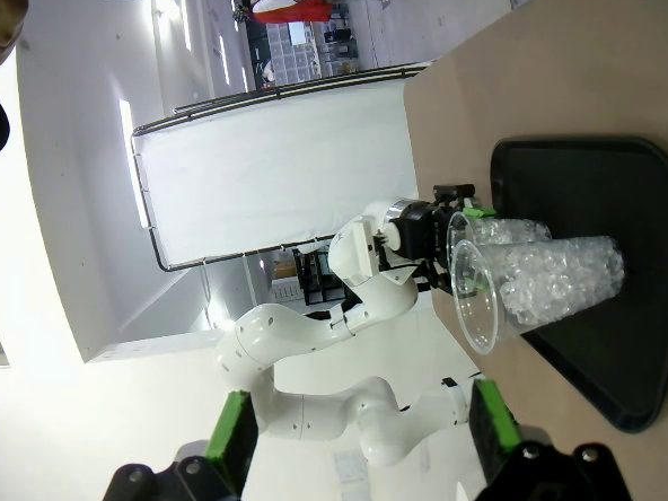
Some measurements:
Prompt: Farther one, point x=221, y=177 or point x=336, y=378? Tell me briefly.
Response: Probably point x=221, y=177.

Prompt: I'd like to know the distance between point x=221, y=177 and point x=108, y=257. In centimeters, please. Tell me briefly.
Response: Approximately 112 centimetres.

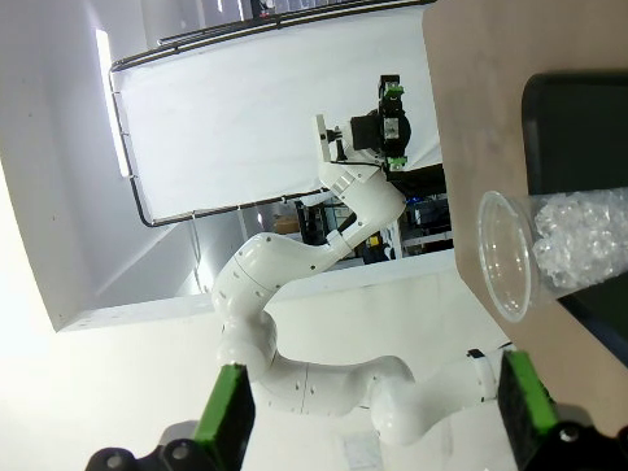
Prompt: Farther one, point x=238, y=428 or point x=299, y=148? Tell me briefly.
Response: Probably point x=299, y=148.

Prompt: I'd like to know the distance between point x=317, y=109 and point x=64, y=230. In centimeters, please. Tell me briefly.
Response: Approximately 162 centimetres.

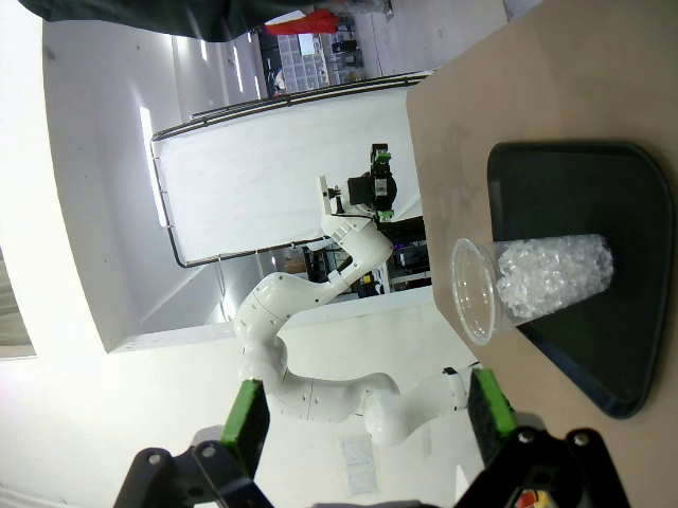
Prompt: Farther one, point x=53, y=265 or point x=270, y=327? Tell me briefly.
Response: Probably point x=53, y=265.

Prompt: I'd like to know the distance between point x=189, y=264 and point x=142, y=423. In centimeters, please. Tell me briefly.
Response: Approximately 117 centimetres.

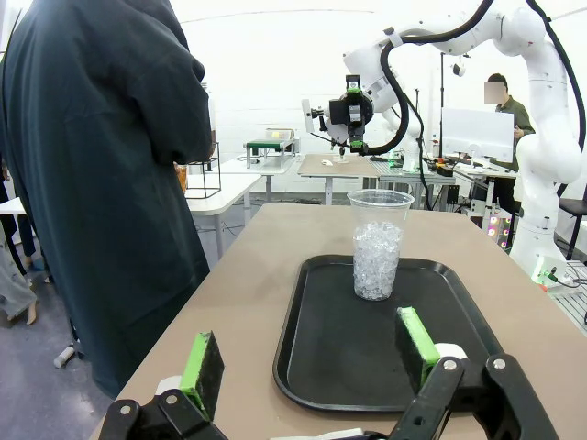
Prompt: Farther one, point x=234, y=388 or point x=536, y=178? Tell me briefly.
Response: Probably point x=536, y=178.

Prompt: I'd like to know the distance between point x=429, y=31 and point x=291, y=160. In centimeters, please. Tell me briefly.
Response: Approximately 208 centimetres.

